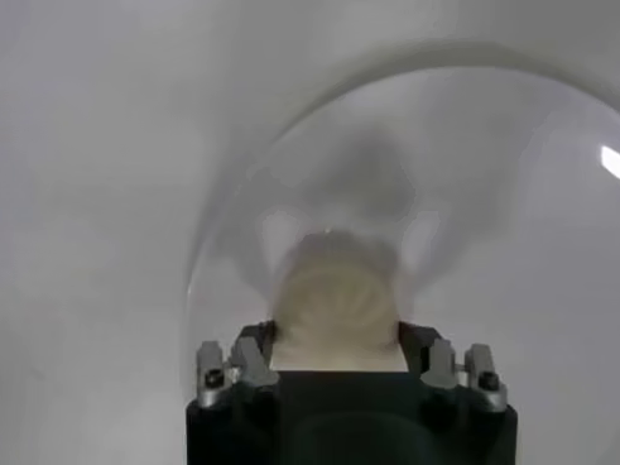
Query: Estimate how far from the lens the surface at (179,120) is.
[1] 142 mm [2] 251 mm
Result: 2
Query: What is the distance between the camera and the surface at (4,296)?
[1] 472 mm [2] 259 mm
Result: 2
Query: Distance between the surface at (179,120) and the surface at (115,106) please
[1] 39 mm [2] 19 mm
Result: 1
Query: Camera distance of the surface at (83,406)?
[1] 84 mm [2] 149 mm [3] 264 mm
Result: 3
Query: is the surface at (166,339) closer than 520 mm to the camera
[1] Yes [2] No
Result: 1
